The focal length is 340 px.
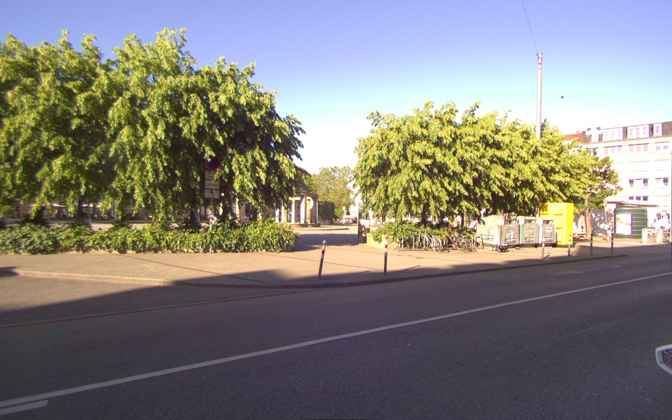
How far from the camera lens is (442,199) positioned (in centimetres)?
1572

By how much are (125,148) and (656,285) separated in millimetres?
15162

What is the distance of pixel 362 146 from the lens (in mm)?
18320

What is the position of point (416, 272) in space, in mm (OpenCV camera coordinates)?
(2182, 1622, 9692)

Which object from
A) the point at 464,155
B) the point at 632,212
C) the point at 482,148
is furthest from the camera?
the point at 632,212

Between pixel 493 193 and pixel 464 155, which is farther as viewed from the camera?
pixel 493 193

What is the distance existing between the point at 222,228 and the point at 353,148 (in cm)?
837

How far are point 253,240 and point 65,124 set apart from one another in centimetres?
736

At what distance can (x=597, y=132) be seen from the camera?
71375mm

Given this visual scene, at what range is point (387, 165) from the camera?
16.4 meters

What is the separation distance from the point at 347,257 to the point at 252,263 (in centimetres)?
354

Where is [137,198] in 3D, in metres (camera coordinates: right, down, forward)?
(-7.22, -0.49, 12.34)

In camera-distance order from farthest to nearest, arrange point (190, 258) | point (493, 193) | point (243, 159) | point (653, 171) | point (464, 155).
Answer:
1. point (653, 171)
2. point (493, 193)
3. point (464, 155)
4. point (243, 159)
5. point (190, 258)

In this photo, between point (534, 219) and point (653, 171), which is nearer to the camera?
point (534, 219)

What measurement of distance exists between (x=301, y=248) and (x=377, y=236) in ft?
12.5

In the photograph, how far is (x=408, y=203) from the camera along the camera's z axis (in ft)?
53.7

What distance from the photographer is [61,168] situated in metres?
11.6

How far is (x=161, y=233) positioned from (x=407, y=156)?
34.9 feet

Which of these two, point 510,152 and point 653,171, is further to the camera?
point 653,171

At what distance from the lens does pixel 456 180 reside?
16393 mm

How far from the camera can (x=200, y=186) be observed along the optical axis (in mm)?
14422

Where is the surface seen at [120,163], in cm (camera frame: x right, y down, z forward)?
(-790, -169, 1248)

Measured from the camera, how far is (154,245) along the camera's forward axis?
13.1 metres
